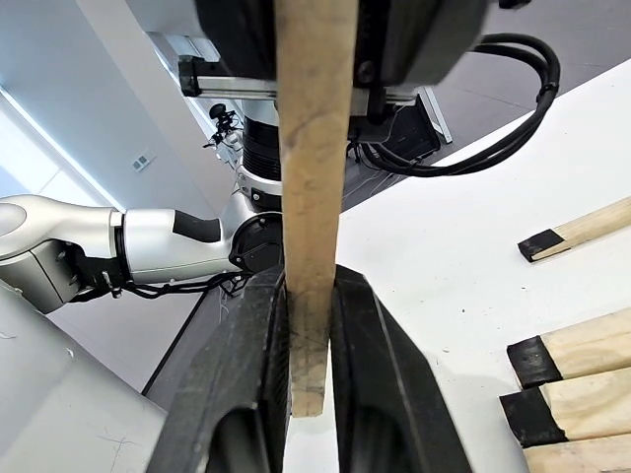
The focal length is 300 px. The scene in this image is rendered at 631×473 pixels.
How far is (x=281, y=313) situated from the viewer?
7.4cm

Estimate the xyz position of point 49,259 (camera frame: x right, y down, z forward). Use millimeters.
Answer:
(-200, 3, 229)

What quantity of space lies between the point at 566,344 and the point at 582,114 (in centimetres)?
39.9

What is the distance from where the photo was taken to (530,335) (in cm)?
24.4

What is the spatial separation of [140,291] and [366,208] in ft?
1.411

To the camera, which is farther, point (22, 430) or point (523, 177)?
point (523, 177)

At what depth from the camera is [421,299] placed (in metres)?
0.343

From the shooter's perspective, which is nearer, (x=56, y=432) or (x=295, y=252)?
(x=295, y=252)

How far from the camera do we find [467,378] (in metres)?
0.249

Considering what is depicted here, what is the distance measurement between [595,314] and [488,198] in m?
0.218

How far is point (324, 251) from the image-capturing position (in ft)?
0.242

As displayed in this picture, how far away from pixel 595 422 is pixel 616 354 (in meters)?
0.051

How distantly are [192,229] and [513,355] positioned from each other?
28.5 centimetres

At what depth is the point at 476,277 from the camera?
32.1 centimetres

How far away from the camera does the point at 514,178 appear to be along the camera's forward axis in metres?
0.405

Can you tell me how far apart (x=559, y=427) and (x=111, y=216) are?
13.86 inches

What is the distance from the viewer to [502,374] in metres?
0.236

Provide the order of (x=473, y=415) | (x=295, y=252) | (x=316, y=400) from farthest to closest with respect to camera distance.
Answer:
(x=473, y=415) → (x=316, y=400) → (x=295, y=252)

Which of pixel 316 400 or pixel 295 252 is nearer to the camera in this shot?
pixel 295 252

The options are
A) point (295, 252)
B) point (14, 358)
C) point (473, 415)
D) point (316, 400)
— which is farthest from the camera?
point (473, 415)

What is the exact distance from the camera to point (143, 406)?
0.214 meters

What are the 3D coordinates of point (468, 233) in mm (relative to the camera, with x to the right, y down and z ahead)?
(198, -29, 378)

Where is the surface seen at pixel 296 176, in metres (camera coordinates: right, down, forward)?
(-0.003, -0.017, 0.066)
